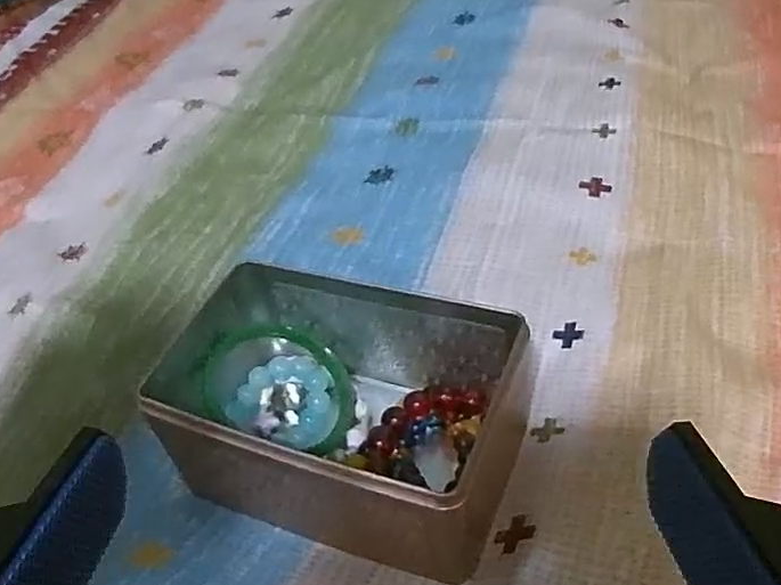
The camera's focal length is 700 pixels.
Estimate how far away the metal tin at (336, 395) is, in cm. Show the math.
Actual size ≈ 11.1 cm
Edges: (295, 531), (371, 285)
Size in the image = sqrt((371 - 295)^2 + (531 - 285)^2) = 257 px
Distance = focal length * actual size / size in the image = 700 * 11.1 / 257 = 30.2 cm
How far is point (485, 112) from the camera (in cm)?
50.0
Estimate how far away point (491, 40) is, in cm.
57.9
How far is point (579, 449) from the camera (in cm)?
29.7
